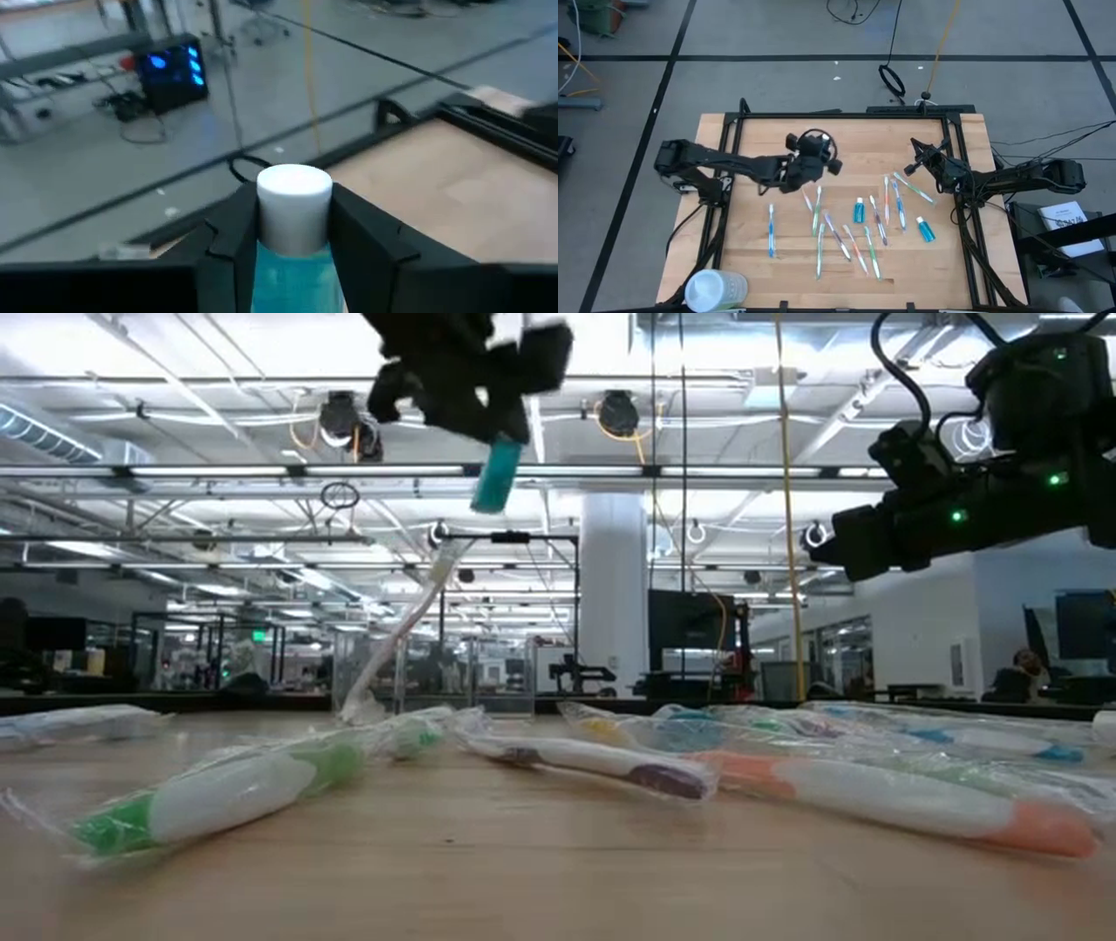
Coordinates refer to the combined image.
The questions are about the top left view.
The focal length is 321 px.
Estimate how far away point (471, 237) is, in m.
0.376
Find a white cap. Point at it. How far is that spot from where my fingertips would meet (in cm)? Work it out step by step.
Where the fingertips would meet: pixel (292, 194), depth ≈ 11.0 cm
White cap: pixel (291, 216), depth ≈ 9.1 cm
Forward = object depth - fingertip depth = 9.1 - 11.0 = -1.9 cm
Right of the fingertips ≈ -0.2 cm
Down from the fingertips ≈ 0.3 cm
Straight-line distance = √(forward² + right² + down²) = √((-1.9)² + (-0.2)² + 0.3²) = 1.9 cm
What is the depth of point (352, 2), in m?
4.364
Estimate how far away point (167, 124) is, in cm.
225.3
